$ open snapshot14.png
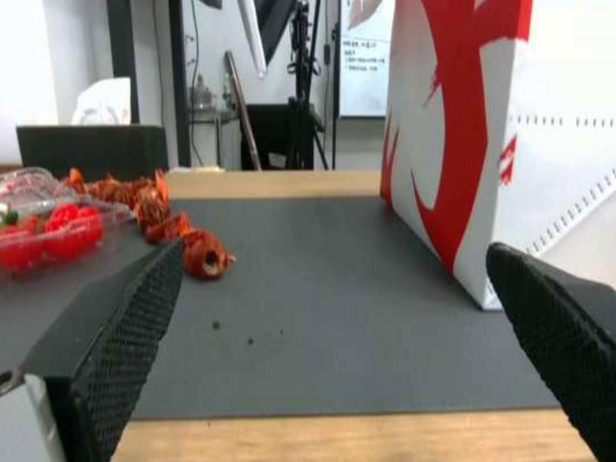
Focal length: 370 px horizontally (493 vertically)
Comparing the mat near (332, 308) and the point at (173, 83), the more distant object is the point at (173, 83).
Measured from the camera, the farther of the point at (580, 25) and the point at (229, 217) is the point at (229, 217).
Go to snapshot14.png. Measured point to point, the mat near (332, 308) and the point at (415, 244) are 6 in apart.
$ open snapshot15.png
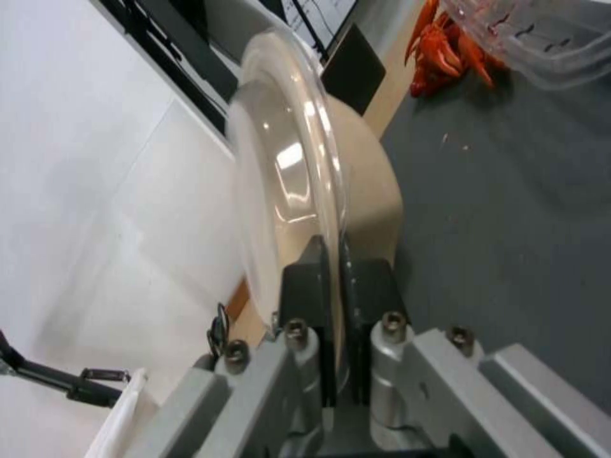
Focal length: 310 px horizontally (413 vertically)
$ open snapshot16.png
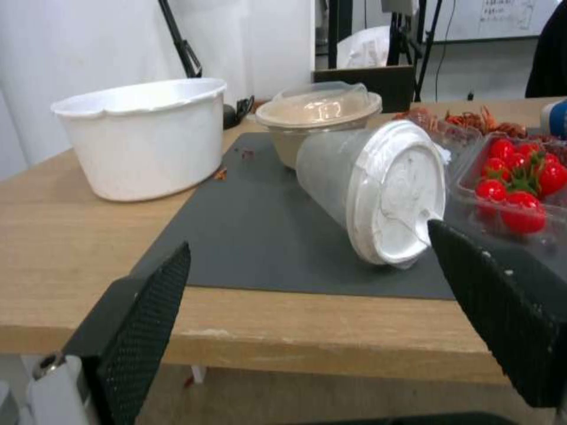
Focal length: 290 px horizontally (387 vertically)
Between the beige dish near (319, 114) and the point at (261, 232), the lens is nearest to the point at (261, 232).
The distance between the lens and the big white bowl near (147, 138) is 13 in.
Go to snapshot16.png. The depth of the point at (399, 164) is 8 in.
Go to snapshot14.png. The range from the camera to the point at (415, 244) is 14 in.
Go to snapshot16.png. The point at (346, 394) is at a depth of 39 in.
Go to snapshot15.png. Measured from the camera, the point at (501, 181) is 6 in away.
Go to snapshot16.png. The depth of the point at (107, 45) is 31 in.
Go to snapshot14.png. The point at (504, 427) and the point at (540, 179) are 5 in apart.
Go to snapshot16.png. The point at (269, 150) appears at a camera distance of 20 in.
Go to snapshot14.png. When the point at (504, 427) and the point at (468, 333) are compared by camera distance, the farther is the point at (468, 333).
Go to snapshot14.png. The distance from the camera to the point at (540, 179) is 9 in.
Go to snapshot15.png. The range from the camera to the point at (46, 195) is 18 in.
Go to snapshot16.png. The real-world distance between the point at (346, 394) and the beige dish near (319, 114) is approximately 34 in.
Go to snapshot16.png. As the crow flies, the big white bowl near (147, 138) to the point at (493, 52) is 122 in.
